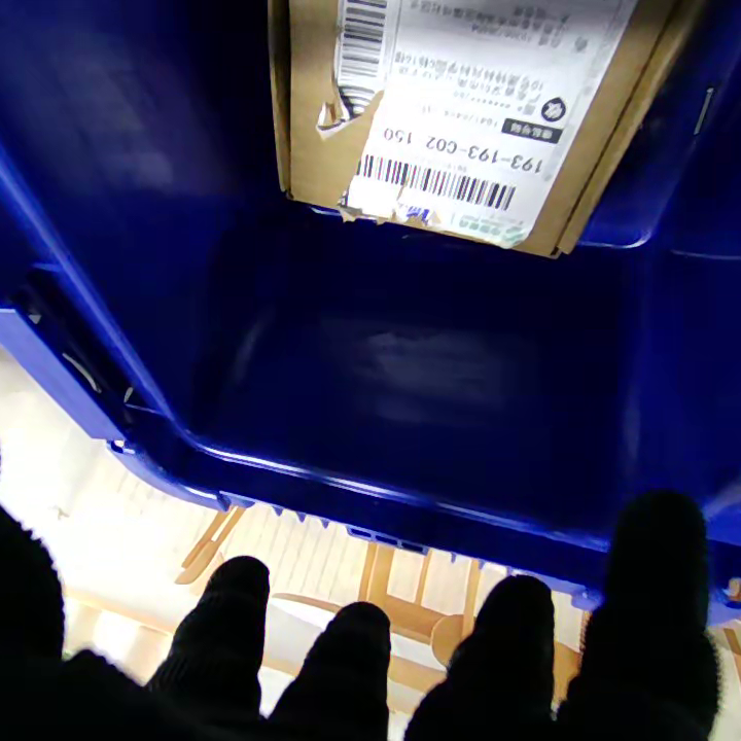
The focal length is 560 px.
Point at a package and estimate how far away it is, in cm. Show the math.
Pixel: (454, 114)
Edges: (275, 128), (636, 128)
Size in the image = 636 - 275 = 361 px
Real size ≈ 11.3 cm
Distance from the camera = focal length · real size / size in the image = 560 · 11.3 / 361 = 17.5 cm
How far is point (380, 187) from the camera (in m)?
0.202
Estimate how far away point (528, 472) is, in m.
0.190
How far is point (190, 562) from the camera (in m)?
0.518
